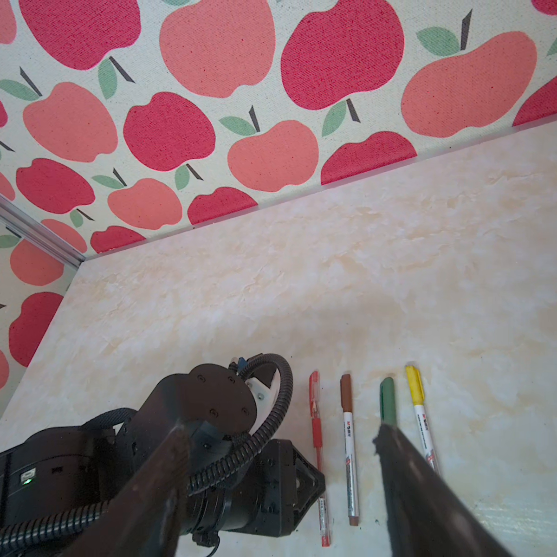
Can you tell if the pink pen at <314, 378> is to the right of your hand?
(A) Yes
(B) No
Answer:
(A)
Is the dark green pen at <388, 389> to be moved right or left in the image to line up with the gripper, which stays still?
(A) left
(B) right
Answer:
(A)
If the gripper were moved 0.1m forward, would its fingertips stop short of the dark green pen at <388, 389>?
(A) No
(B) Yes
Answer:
(B)
